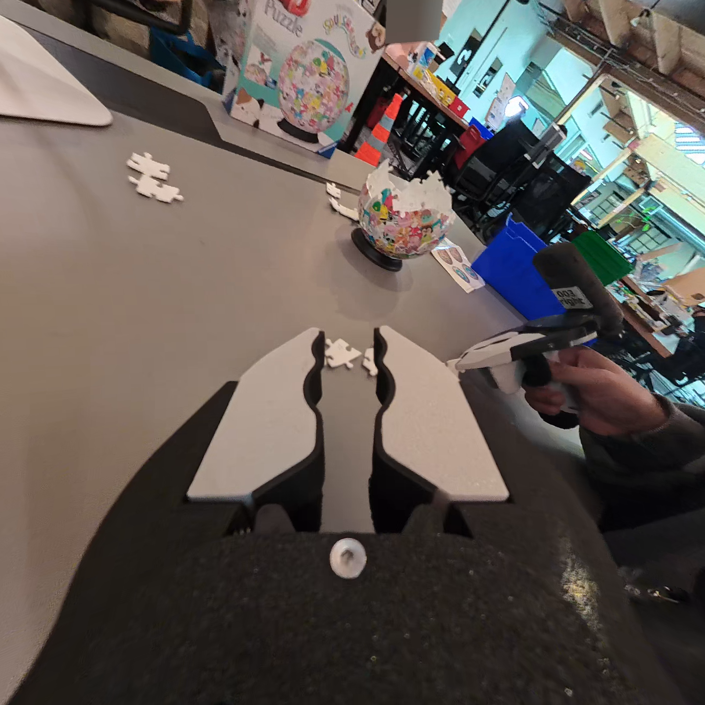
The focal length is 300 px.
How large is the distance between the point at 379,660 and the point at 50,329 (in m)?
0.21

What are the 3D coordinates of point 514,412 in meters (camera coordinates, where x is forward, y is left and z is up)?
(0.376, -0.206, -0.076)

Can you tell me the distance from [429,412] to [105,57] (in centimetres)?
55.8

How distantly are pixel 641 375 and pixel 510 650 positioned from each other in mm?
4287

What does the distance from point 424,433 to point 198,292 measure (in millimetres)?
215

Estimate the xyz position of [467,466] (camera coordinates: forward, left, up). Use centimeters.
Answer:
(6.8, -2.6, -2.6)

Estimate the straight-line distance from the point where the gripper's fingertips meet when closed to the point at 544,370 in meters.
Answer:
0.26

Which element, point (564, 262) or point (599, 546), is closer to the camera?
point (599, 546)

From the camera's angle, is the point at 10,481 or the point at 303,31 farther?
the point at 303,31

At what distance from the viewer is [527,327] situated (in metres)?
0.35

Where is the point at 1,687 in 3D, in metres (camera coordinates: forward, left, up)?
(0.096, 0.114, -0.109)

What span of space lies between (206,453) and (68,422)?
12.6 cm

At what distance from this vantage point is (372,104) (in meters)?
2.50

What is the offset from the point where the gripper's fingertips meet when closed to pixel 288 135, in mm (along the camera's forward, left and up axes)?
(354, 107, 355)

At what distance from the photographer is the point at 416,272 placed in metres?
0.47

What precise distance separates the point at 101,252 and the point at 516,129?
3186mm

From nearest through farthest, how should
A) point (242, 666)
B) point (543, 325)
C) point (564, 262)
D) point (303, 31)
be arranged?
point (242, 666)
point (564, 262)
point (543, 325)
point (303, 31)

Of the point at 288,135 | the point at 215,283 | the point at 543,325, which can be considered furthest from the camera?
the point at 288,135

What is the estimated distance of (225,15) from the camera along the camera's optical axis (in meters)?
1.65

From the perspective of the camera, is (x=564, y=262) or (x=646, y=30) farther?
(x=646, y=30)

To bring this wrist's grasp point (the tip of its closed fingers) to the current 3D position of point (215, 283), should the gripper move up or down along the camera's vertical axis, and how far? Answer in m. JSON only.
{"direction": "up", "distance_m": 0.047}

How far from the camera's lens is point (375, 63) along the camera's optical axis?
0.46 metres

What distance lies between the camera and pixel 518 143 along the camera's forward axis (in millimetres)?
2532

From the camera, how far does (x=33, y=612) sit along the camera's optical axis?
0.11 m

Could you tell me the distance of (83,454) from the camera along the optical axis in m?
0.14

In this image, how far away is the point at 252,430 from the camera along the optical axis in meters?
0.08

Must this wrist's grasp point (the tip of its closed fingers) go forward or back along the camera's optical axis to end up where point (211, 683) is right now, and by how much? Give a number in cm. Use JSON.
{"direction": "back", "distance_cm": 10.6}
